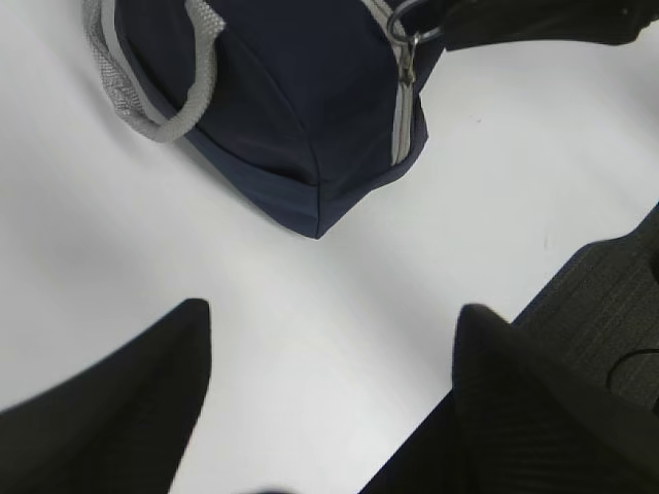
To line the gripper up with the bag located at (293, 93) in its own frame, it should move 0.02 meters to the left and 0.05 meters up.
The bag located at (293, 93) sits 0.13 meters from the gripper's fingertips.
